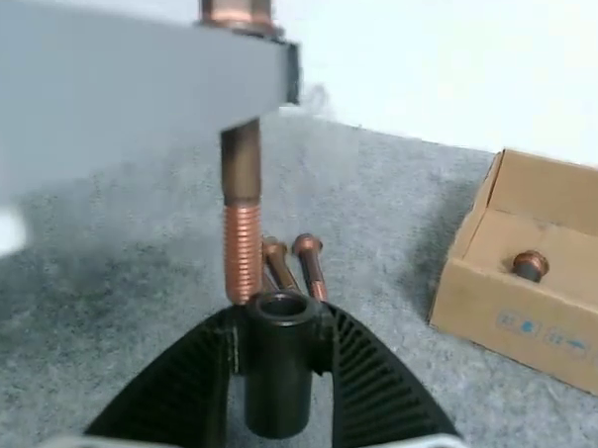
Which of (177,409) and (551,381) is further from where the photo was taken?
(551,381)

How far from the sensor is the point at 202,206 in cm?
36.3

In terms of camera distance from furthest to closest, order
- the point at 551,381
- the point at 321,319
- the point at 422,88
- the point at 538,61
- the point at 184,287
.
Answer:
1. the point at 422,88
2. the point at 538,61
3. the point at 184,287
4. the point at 551,381
5. the point at 321,319

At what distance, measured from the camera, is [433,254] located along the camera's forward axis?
313mm

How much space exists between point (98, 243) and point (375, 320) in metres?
0.201

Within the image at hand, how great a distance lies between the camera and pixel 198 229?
336 mm

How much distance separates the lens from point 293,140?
1.540 feet

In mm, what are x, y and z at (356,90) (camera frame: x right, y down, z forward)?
(62, -144, 481)

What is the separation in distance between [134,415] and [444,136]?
44.1 cm

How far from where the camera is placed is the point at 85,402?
0.716 ft

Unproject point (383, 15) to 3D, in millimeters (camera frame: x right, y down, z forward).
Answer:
(82, -201, 431)

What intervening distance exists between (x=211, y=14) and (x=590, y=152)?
1.392ft

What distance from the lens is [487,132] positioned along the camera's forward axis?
0.441m

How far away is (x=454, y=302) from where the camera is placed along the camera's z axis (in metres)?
0.237

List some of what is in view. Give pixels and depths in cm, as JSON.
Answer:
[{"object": "sleeve", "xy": [278, 375], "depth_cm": 11.0}]

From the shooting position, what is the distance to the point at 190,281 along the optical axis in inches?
11.36

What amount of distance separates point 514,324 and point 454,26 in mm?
297

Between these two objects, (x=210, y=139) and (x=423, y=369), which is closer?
(x=423, y=369)
